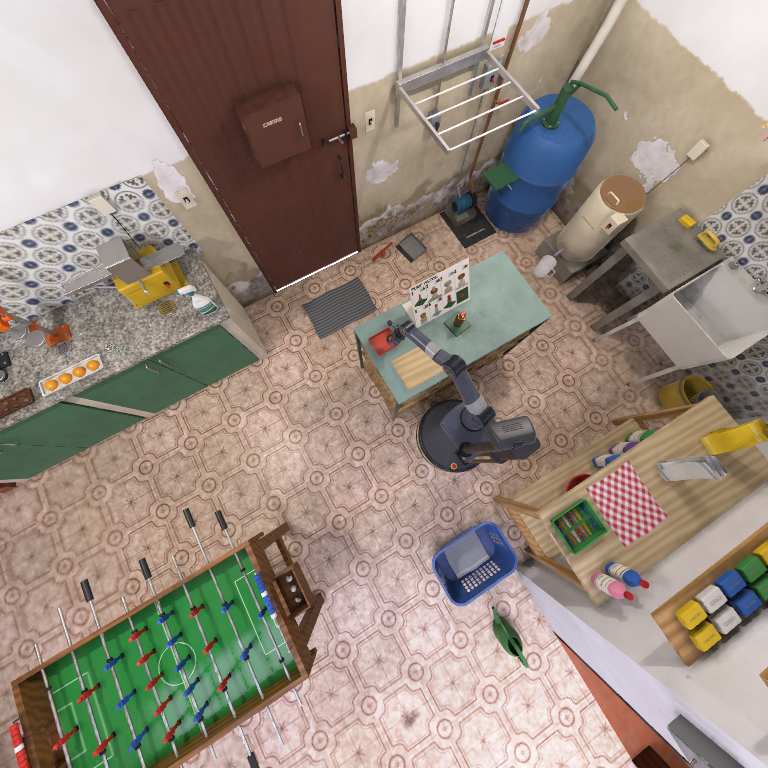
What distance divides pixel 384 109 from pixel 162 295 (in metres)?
1.86

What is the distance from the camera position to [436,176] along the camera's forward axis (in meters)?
2.79

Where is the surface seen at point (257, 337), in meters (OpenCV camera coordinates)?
(-1.143, -0.420, 2.821)

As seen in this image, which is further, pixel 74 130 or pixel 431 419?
pixel 431 419

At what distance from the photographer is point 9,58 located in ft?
3.67

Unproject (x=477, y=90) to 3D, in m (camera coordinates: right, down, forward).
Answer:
(0.671, -2.107, 2.242)

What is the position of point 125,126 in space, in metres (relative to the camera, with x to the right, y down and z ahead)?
(-1.188, -1.184, 1.436)

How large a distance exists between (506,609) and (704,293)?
9.377 ft

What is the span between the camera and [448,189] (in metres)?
3.04

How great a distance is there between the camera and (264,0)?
1315mm

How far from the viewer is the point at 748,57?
1756mm

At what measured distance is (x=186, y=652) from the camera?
1.68 meters

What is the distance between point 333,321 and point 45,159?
1925 mm

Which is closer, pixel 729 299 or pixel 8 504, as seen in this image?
pixel 729 299

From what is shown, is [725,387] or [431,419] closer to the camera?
[431,419]

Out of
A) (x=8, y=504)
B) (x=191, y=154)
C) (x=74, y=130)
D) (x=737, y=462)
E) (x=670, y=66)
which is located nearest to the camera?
(x=74, y=130)

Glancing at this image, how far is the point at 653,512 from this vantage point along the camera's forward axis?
5.929ft

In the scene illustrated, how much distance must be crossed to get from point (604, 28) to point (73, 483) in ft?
17.08

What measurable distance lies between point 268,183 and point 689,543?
3320 mm

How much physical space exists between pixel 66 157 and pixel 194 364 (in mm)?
1280

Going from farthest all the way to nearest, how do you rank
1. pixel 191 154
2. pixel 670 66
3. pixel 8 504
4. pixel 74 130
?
1. pixel 8 504
2. pixel 670 66
3. pixel 191 154
4. pixel 74 130

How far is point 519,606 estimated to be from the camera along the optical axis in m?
2.43

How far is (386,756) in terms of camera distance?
7.202ft
